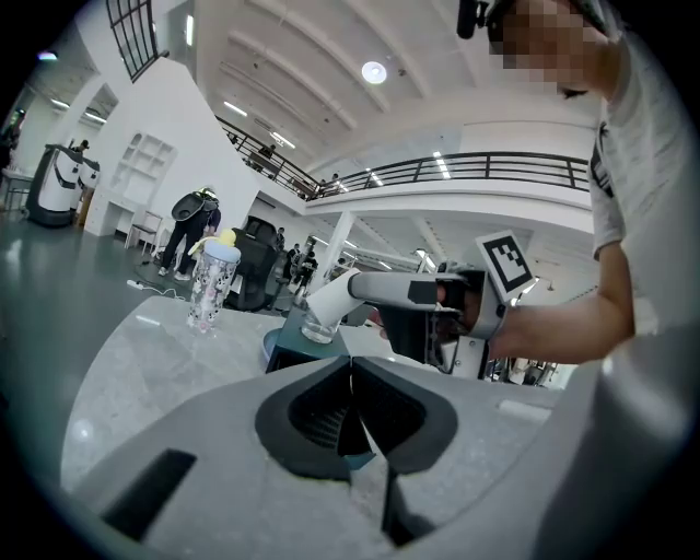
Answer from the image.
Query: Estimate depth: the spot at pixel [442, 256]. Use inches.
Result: It's about 160 in away.
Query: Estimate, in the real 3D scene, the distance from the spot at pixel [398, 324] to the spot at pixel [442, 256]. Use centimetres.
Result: I'd say 462 cm.
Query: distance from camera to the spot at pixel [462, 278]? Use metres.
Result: 0.13 m or so.
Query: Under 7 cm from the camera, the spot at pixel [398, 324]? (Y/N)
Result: N
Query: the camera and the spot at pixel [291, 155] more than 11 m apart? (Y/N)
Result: N
